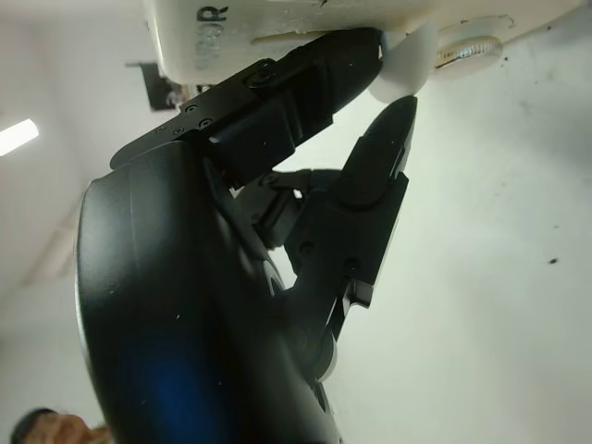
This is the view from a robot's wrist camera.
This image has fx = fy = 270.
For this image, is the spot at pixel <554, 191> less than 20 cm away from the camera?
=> yes
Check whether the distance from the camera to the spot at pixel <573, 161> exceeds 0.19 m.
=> no
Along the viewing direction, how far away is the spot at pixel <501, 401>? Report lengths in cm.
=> 17.6 cm
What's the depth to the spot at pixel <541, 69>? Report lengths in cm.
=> 12.2 cm
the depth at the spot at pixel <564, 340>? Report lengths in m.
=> 0.136 m
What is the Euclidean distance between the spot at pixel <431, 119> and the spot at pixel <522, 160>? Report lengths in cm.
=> 5.9 cm
